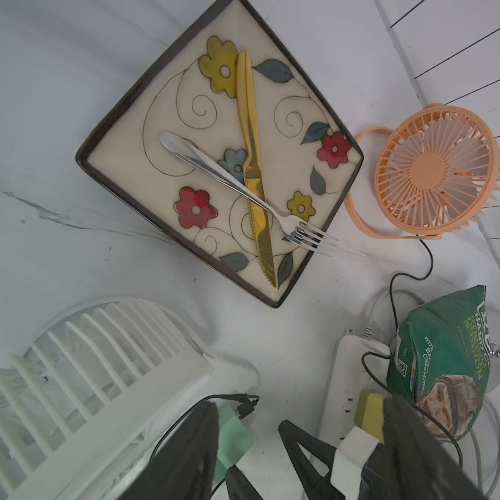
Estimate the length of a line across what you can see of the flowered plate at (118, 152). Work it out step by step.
Actual span ≈ 22.3 cm
Opposite edges: (146, 72), (334, 215)
Apparent span = √((334 − 146)² + (215 − 72)²) = 236 px
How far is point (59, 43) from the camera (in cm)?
21.2
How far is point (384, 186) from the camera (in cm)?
35.3
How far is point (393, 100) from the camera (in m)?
0.40
